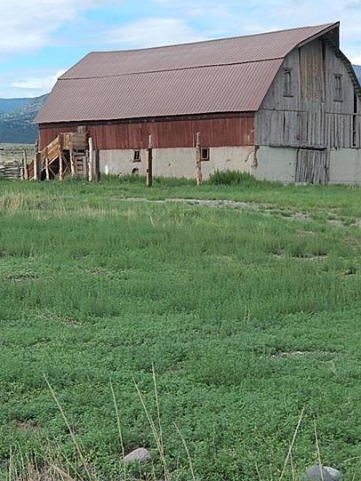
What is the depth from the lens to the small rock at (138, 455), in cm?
735.0
